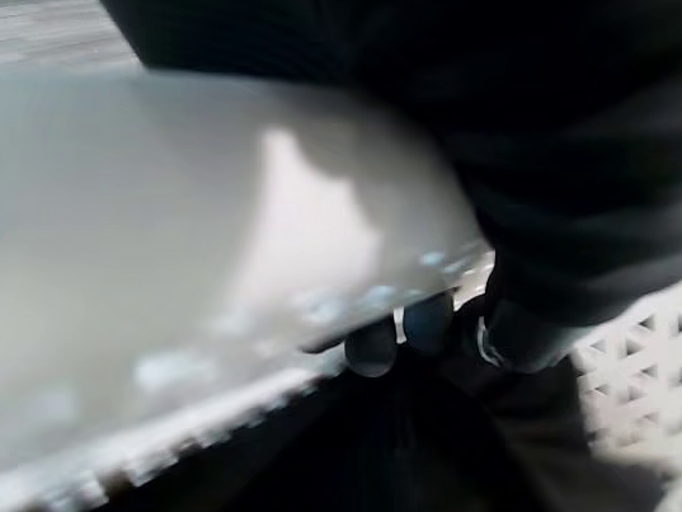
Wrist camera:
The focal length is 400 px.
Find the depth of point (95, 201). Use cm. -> 5.1 centimeters.
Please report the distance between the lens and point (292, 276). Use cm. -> It's 6.9 centimeters away.
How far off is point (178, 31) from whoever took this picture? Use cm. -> Depth: 7.0 centimeters.
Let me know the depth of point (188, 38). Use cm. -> The depth is 7.1 centimeters.
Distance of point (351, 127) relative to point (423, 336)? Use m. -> That's roughly 0.065 meters.
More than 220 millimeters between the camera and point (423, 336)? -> No.
